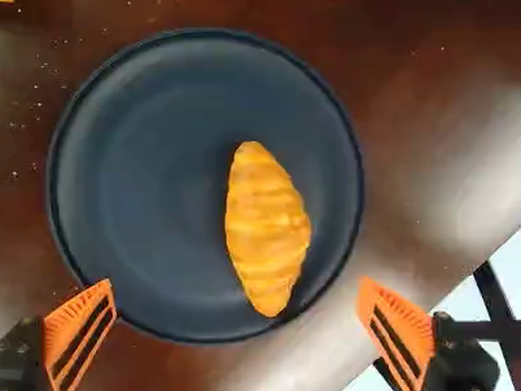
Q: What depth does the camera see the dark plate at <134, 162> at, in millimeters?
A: 254 mm
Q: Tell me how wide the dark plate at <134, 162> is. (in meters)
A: 0.26 m
